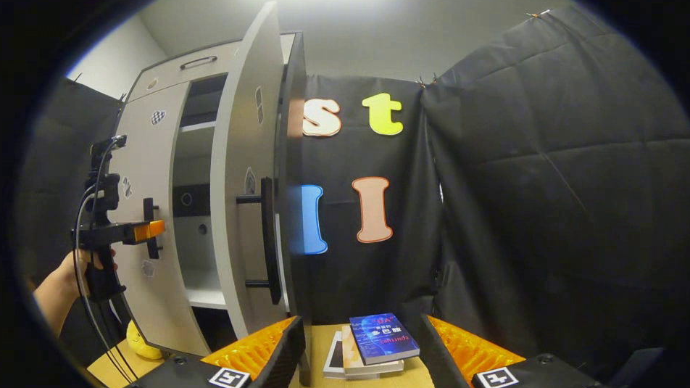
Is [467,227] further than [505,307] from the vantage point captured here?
Yes

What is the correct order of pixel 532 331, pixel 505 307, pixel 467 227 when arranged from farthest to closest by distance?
1. pixel 467 227
2. pixel 505 307
3. pixel 532 331

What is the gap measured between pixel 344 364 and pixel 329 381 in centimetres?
9.4

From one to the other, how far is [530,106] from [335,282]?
1.07 m

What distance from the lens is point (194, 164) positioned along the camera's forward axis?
70.0 cm

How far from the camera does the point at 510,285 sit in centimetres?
56.7

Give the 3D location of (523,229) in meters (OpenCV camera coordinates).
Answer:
(0.520, 0.100, 0.528)

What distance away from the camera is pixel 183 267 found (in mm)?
666

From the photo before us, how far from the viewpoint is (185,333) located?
1.228ft

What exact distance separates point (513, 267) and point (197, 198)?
1093mm

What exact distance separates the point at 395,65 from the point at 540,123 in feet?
3.27

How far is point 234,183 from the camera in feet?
0.68

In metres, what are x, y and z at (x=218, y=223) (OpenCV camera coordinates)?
(-0.110, 0.026, 0.180)

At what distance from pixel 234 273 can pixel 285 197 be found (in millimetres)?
265

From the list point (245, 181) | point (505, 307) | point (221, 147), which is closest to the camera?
point (221, 147)

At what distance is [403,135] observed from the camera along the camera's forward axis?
1.10 m

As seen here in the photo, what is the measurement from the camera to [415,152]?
108.2 centimetres

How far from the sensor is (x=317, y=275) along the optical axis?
968 mm

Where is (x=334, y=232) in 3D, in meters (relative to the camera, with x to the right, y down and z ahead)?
(-0.047, 0.189, 1.005)

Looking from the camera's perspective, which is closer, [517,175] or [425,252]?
[517,175]

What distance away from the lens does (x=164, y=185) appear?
1.286 feet

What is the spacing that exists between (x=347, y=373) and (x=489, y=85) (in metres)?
1.14

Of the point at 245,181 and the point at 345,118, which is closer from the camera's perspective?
the point at 245,181
